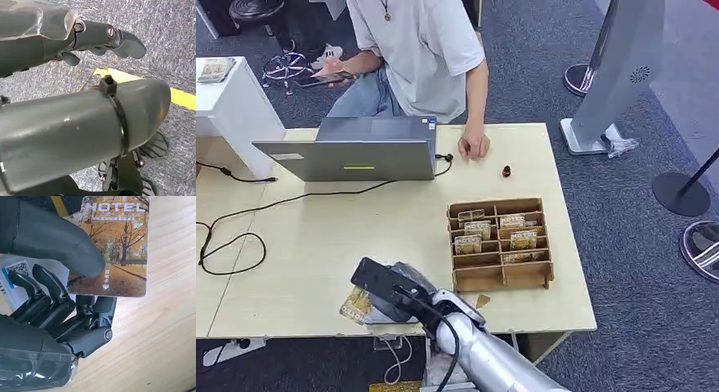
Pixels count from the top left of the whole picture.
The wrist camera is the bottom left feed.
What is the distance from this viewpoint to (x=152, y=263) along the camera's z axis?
0.241 m

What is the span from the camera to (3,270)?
0.173 m

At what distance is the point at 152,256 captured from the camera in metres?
0.238

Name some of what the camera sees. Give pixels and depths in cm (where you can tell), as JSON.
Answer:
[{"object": "printed code", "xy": [22, 268], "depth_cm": 17.8}, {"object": "card", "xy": [111, 249]}]

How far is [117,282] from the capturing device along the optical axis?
0.121 metres

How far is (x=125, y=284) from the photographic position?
0.120 meters

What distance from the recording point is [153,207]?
224mm
